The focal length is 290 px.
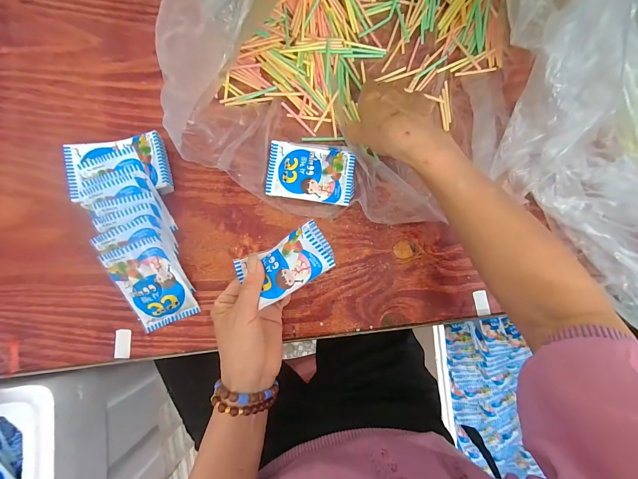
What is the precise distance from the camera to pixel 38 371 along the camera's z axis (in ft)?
1.08

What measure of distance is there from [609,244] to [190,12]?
0.49 metres

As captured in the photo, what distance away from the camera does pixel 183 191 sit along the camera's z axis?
371 mm

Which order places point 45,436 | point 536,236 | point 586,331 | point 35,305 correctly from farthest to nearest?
point 35,305
point 45,436
point 536,236
point 586,331

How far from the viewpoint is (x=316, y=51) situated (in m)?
0.39

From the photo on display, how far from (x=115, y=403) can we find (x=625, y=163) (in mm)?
746

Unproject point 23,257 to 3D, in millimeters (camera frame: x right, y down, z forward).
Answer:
(-354, 21, 349)

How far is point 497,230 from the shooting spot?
264 mm

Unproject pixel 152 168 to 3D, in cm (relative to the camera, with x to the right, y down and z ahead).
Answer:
(-19.8, -8.5, 34.7)

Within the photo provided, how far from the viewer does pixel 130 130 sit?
0.38m

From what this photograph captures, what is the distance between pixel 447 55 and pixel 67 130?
1.695 feet

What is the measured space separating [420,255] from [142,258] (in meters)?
0.33

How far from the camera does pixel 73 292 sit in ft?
1.15

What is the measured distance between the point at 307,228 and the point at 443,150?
0.15 meters

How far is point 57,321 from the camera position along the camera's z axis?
0.34m

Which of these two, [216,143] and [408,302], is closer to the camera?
[216,143]

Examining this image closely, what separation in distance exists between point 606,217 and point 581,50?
18.8cm

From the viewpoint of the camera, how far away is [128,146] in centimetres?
35.1

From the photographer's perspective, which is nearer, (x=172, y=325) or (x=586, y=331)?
(x=586, y=331)

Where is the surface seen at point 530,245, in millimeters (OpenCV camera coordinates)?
(188, 6, 258)

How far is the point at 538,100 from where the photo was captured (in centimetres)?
31.8

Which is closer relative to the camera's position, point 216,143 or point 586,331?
point 586,331

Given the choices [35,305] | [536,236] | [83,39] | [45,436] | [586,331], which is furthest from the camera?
[83,39]
